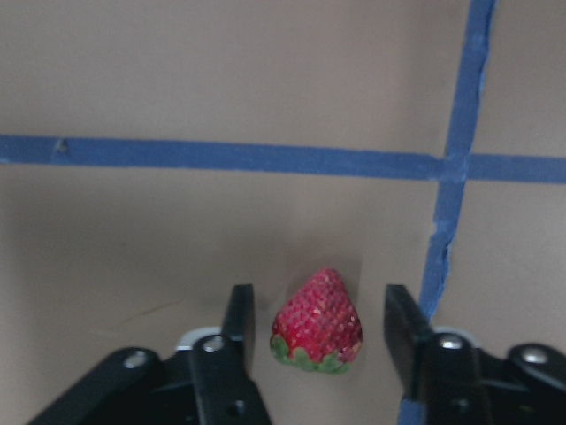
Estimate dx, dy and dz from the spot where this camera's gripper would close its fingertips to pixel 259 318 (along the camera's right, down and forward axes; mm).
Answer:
(-23, 4, 4)

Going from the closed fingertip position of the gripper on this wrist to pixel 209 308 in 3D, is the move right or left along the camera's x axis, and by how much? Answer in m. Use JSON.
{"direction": "left", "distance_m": 0.043}

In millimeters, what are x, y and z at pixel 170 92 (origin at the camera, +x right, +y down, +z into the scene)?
(-40, -39, 137)

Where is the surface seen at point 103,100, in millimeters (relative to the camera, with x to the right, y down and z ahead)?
(-62, -37, 137)

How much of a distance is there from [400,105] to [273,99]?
4.3 centimetres

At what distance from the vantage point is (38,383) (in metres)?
0.17

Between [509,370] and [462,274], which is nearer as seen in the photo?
[509,370]

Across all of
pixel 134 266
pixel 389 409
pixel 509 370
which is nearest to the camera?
pixel 509 370

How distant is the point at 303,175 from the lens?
0.15m

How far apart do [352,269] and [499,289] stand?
0.06m

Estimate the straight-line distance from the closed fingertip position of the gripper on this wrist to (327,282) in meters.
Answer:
0.02

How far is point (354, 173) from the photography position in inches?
5.84

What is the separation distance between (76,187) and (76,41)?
48 mm

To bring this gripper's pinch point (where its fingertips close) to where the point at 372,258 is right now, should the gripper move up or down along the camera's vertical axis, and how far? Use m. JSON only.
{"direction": "up", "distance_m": 0.021}

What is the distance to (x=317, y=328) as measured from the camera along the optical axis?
0.14 m

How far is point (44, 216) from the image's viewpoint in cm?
14.7

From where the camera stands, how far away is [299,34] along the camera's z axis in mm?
134

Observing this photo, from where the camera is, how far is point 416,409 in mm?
181

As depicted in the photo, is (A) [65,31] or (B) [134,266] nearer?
(A) [65,31]

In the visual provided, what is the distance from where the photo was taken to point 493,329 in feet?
0.56

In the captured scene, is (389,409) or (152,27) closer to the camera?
(152,27)

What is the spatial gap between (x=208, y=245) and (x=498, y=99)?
11.5 centimetres

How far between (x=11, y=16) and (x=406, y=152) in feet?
0.45

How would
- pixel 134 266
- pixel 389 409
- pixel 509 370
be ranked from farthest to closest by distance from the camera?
pixel 389 409 → pixel 134 266 → pixel 509 370

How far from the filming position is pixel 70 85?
13.5 centimetres

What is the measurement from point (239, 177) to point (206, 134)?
0.02m

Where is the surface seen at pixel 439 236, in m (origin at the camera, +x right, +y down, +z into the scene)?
(0.057, 0.010, 0.157)
